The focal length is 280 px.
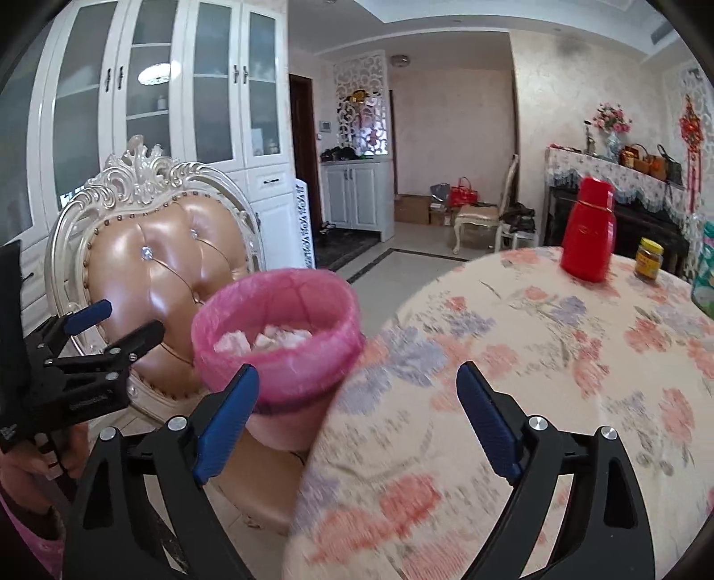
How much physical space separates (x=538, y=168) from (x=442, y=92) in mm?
2071

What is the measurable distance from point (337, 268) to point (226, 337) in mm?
2224

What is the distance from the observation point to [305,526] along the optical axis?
15.0 centimetres

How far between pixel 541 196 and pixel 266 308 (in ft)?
8.613

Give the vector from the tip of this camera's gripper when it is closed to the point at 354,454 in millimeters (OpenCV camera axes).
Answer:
(-6, 102, 81)

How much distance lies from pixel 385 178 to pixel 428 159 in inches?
46.20

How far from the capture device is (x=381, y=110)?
276.2 cm

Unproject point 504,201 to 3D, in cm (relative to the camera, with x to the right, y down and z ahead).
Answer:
(144.5, -92.2, 235.1)

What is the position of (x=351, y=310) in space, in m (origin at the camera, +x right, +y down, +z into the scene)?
(-0.009, 0.020, 0.351)

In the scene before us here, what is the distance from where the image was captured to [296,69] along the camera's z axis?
229.7 centimetres

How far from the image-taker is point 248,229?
643 mm

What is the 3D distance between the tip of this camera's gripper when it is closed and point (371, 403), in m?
0.154

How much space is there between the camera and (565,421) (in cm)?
20.3

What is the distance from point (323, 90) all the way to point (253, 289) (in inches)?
136.53

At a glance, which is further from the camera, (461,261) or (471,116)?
(471,116)

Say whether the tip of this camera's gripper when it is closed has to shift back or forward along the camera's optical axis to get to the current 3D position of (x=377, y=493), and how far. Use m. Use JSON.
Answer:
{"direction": "forward", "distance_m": 0.046}

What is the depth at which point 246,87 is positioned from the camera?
1.176 meters

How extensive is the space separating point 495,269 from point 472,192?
3.486 metres

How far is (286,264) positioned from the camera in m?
1.897

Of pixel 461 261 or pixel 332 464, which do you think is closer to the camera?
pixel 332 464

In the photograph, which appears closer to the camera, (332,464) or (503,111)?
(332,464)

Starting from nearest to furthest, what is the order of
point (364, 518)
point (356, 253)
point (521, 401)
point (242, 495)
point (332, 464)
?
point (364, 518) < point (332, 464) < point (521, 401) < point (242, 495) < point (356, 253)

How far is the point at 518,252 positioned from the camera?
2.074ft

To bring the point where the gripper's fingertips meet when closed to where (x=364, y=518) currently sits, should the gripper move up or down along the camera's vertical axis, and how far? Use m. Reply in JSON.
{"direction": "down", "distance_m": 0.131}

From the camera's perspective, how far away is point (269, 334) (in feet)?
1.495

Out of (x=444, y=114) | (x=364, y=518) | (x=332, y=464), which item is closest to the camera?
(x=364, y=518)

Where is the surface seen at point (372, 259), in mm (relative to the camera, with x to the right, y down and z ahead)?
(131, -347, 2731)
